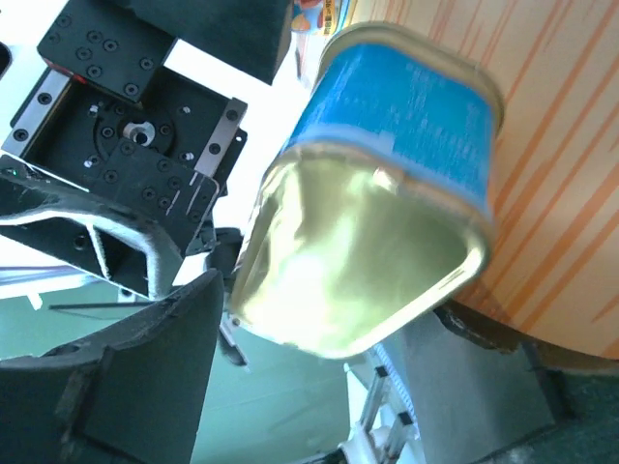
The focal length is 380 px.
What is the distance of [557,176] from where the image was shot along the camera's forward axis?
9.1 centimetres

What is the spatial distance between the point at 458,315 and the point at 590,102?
0.057 m

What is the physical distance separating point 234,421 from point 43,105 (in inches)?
89.74

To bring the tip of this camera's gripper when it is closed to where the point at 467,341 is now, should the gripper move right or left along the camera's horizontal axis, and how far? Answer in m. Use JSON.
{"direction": "right", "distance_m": 0.036}

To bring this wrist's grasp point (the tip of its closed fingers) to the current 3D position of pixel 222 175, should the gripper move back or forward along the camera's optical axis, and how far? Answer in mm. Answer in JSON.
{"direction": "forward", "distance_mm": 46}

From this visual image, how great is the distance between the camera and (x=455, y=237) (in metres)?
0.069

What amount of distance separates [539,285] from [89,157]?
0.198 meters

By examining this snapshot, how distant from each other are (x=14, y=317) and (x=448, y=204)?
211.4 centimetres

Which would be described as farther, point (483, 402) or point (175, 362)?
point (175, 362)

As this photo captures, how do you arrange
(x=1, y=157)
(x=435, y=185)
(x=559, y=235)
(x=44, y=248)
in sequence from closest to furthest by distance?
(x=435, y=185) < (x=559, y=235) < (x=44, y=248) < (x=1, y=157)

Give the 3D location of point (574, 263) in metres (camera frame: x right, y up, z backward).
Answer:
(0.061, -0.007, -0.088)

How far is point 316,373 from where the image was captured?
2.227 meters

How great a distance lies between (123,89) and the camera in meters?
0.176

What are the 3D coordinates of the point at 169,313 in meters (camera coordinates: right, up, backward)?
(-0.036, -0.021, -0.096)

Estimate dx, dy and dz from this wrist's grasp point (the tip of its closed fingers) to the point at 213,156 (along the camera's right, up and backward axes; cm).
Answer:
(-4.9, 5.5, -4.3)

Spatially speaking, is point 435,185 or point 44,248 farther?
point 44,248

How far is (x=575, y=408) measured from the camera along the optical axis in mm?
53

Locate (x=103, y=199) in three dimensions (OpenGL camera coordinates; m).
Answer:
(-0.056, 0.009, -0.100)

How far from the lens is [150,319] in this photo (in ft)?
0.302

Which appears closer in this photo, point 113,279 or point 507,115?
point 507,115

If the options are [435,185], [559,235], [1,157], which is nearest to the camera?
[435,185]

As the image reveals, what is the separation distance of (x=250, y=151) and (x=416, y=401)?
73.3 cm

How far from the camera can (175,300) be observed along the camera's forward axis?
10.6 cm

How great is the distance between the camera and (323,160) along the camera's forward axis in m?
0.068

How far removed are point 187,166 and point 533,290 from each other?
15.1 cm

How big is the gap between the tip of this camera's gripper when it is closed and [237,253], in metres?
0.424

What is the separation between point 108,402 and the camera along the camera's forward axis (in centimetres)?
6.3
